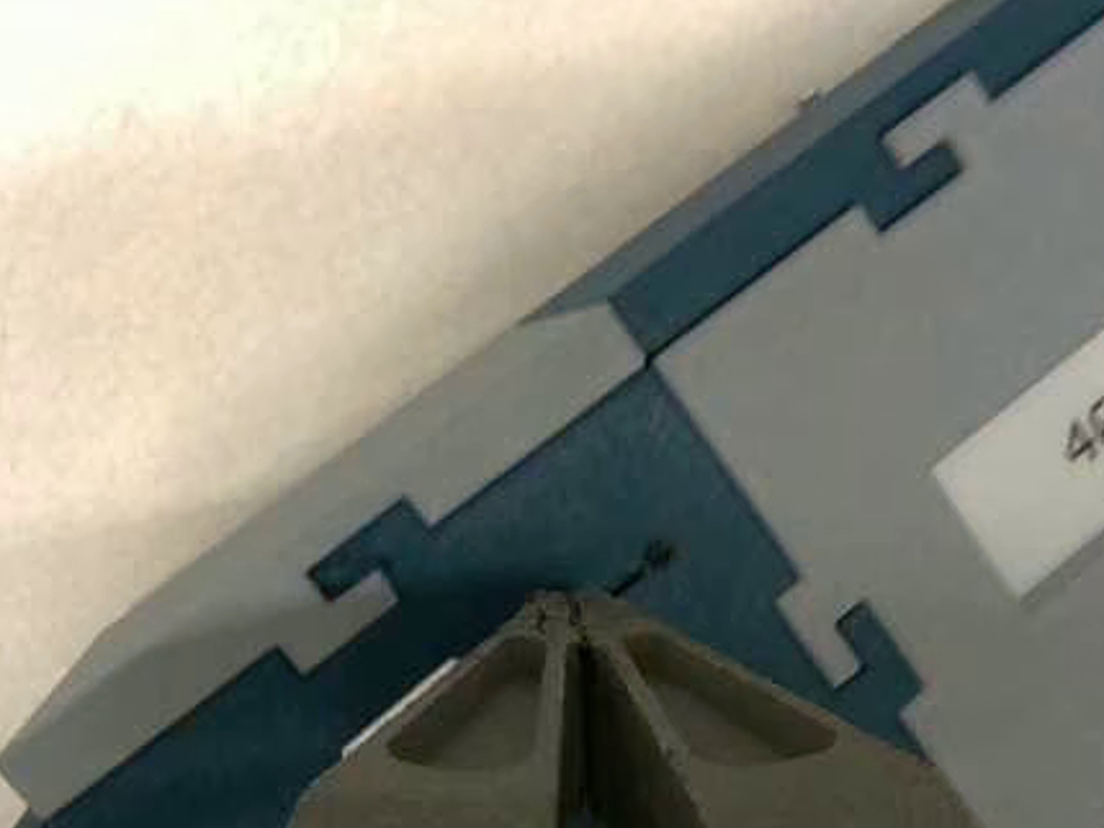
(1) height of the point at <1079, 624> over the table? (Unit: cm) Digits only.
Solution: 8.8
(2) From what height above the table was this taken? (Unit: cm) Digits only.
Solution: 23.5
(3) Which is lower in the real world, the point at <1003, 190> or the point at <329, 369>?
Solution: point at <329, 369>
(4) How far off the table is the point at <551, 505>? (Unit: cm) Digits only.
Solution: 8.9
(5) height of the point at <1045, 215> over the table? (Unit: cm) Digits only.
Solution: 8.9
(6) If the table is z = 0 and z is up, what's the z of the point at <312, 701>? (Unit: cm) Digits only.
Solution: 8.9
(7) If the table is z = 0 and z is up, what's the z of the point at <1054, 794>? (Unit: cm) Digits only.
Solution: 8.8
